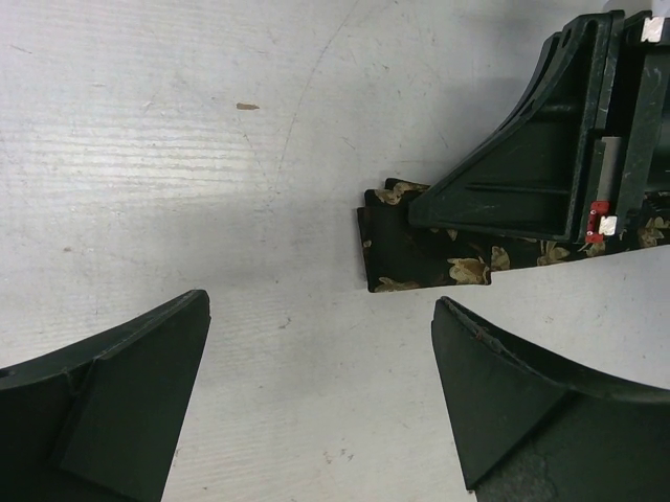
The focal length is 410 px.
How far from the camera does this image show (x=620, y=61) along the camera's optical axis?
0.178 metres

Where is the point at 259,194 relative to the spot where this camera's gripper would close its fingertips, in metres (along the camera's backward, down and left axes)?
(-0.092, -0.053, 0.038)

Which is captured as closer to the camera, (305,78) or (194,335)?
(194,335)

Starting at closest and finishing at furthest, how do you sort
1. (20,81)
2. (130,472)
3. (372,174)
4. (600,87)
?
(130,472) < (600,87) < (20,81) < (372,174)

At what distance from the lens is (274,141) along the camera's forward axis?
24.0cm

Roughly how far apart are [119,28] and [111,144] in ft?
0.193

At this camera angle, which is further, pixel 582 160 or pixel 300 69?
pixel 300 69

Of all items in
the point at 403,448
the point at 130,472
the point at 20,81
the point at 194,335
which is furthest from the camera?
the point at 403,448

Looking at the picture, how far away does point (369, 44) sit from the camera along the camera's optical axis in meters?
0.250

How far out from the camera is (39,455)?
66 millimetres

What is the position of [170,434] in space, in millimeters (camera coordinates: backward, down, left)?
(-117, 51, 47)

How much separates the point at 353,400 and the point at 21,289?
204mm

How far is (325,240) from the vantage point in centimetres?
25.7

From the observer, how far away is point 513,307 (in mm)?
309

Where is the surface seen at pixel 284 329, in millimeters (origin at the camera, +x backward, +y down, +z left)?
(-257, 46, 30)

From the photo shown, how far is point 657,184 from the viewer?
0.632 feet

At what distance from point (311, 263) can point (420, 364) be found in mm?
110

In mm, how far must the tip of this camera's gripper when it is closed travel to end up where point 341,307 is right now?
119

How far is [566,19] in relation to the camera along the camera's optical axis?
29.1cm

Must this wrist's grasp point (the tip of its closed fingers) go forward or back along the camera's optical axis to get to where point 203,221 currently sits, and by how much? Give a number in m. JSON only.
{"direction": "forward", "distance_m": 0.084}

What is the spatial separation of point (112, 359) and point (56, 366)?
10mm

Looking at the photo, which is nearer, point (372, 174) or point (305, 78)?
point (305, 78)

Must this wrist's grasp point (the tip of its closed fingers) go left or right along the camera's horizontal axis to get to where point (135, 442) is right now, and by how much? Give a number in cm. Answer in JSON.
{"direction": "left", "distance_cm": 4.2}

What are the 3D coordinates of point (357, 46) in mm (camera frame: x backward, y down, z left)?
(-248, -127, -15)

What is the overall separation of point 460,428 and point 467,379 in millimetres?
17

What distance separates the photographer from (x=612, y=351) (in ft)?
1.139

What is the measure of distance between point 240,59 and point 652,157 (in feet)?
0.694
